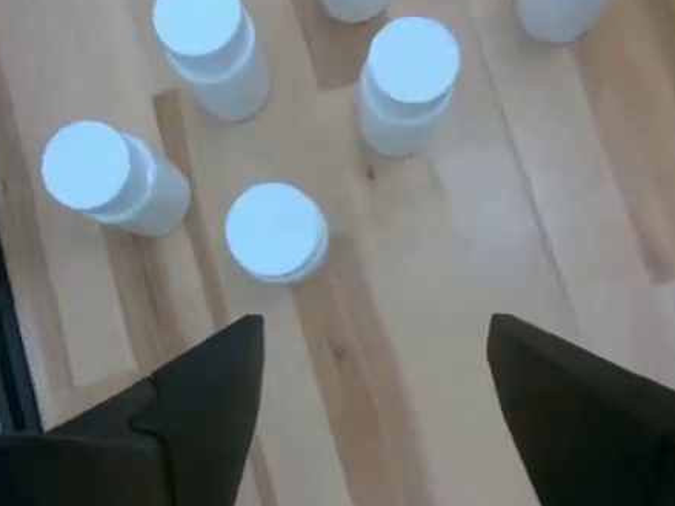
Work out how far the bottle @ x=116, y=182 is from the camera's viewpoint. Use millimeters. 192
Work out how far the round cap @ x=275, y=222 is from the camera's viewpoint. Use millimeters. 187
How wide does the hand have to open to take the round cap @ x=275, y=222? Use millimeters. 37
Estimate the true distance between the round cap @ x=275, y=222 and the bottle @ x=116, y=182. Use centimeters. 6.4
